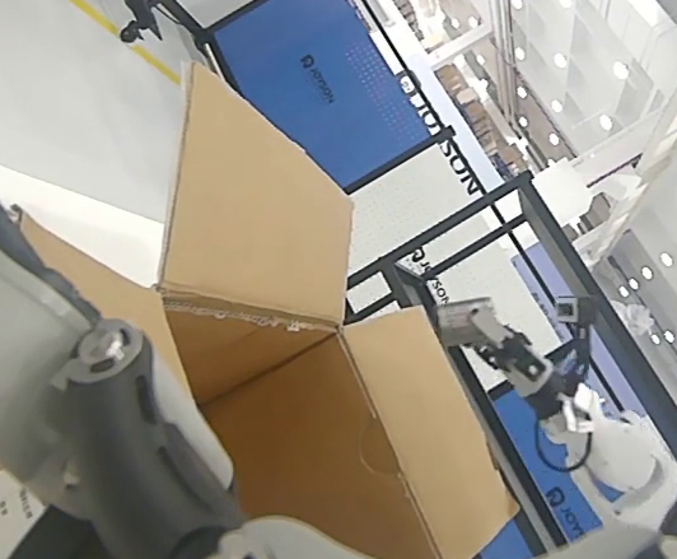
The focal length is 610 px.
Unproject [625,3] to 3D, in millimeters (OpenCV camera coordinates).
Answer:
(2762, -2661, 5241)

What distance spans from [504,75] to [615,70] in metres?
1.205

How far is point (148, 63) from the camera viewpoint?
3052mm

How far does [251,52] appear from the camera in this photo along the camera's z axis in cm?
389.3

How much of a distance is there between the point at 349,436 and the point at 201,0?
12.240ft

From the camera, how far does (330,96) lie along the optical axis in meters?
3.680

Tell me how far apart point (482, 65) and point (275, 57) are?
124.63 inches

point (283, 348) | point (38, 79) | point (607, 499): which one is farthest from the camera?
point (38, 79)

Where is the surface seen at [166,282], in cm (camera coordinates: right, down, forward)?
(-8.0, 0.0, 31.0)

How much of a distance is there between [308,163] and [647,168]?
6.578 m

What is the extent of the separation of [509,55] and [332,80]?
328.7 cm

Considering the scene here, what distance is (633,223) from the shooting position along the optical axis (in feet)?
21.289

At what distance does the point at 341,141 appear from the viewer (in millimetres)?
3623

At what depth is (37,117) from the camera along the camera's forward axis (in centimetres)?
195.6

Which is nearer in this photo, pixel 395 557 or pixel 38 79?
pixel 395 557

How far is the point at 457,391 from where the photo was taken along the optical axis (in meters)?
0.650

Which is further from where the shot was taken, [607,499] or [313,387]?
[607,499]

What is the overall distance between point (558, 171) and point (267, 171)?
6180 millimetres

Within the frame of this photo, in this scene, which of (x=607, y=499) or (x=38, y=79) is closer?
(x=607, y=499)

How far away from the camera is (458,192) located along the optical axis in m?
3.355

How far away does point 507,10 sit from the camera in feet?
19.330

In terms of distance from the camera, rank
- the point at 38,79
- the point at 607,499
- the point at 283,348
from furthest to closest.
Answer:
the point at 38,79
the point at 607,499
the point at 283,348

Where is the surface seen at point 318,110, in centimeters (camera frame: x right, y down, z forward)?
(-13.0, -102.6, 369.4)
